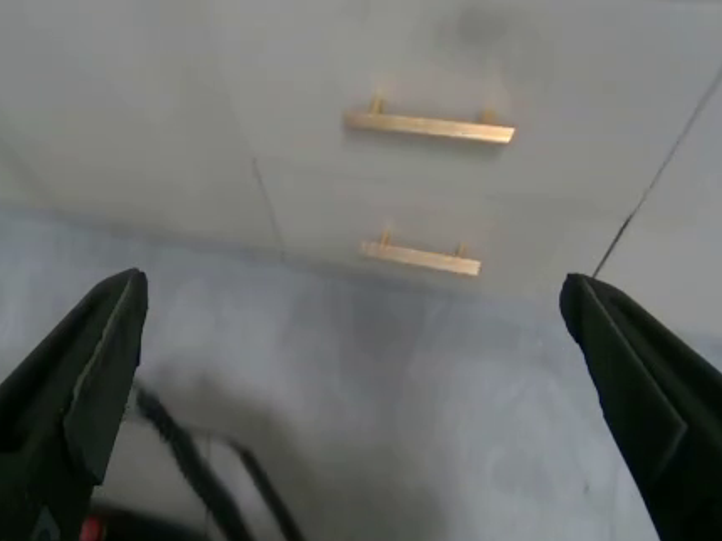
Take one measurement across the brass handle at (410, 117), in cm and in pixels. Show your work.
Actual span ≈ 13.9 cm
Edge pixels: (352, 111), (513, 129)
Apparent span = √((513 - 352)² + (129 - 111)²) = 162 px
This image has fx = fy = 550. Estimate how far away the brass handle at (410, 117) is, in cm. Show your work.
Depth = focal length × actual span / apparent span = 550 × 13.9 / 162 = 47.2 cm
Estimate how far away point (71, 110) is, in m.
0.619
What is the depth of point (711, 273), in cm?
55.2
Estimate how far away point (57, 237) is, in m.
1.010
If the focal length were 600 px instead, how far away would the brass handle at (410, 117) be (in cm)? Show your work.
Depth = focal length × actual span / apparent span = 600 × 13.9 / 162 = 51.5 cm
